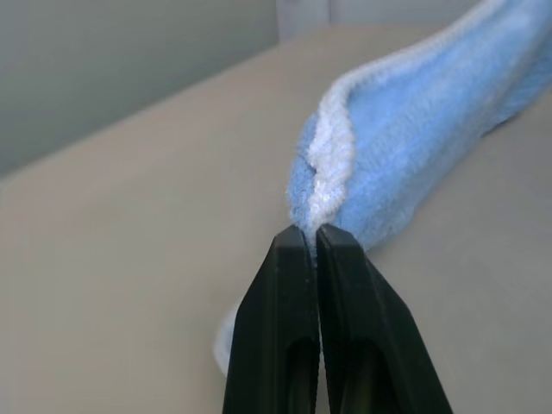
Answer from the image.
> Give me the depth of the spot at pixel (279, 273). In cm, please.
7.0 cm
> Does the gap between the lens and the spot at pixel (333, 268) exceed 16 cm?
nope
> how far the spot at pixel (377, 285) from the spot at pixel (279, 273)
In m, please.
0.020 m
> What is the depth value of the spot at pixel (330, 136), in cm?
11.2 cm
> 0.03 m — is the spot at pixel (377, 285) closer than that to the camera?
nope
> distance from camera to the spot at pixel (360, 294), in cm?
6.6 cm
